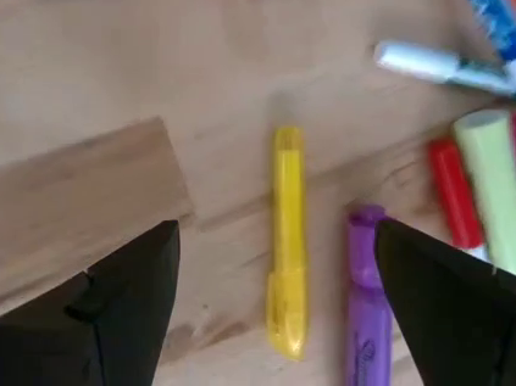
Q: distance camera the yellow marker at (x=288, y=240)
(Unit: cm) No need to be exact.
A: 15 cm.
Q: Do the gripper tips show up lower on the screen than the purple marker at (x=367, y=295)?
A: No.
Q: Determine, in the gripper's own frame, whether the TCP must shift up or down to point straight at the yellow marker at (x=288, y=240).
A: Down.
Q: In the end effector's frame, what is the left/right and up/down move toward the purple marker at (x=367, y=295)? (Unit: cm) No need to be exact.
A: 4 cm to the right; 4 cm down.
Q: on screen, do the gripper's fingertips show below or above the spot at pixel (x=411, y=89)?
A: Below.
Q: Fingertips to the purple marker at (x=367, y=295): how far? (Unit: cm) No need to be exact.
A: 6 cm.
